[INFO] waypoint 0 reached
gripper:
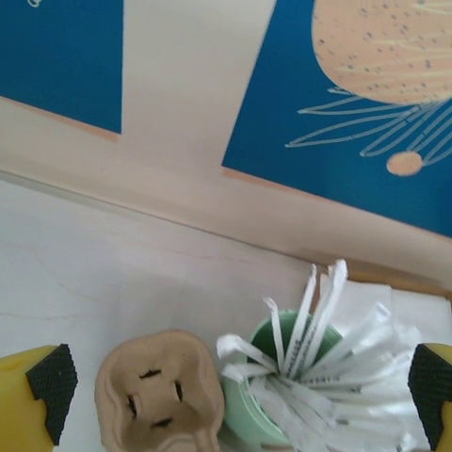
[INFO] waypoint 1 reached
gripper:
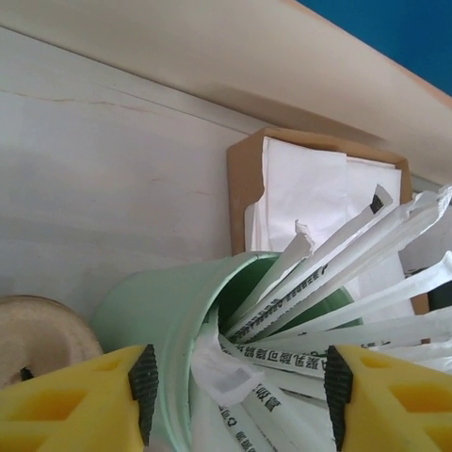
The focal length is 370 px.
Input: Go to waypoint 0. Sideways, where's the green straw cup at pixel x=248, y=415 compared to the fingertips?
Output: Right: 9 mm.
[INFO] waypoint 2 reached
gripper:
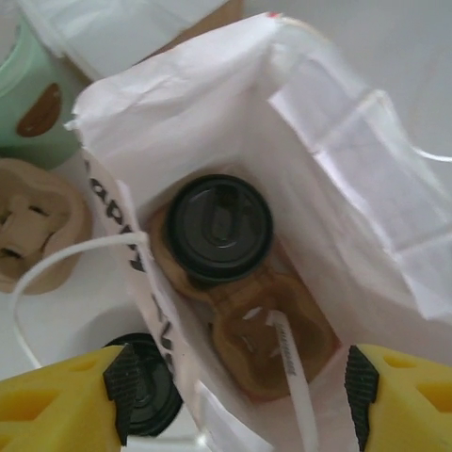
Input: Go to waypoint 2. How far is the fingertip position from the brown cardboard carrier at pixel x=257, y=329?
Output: 304 mm.
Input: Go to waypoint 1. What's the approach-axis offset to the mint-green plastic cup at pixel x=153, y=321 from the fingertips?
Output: 65 mm.
